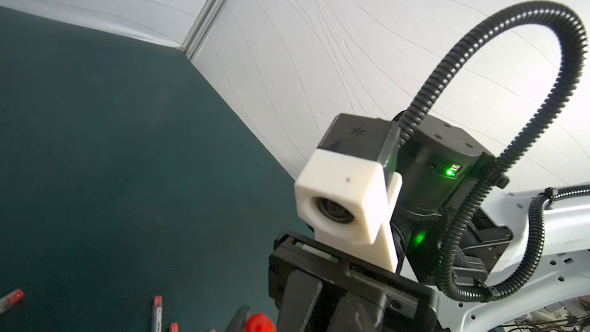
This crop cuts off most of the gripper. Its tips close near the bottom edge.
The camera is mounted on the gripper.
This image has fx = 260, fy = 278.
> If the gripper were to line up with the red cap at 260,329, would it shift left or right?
Left
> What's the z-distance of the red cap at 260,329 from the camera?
Approx. 7.2 cm
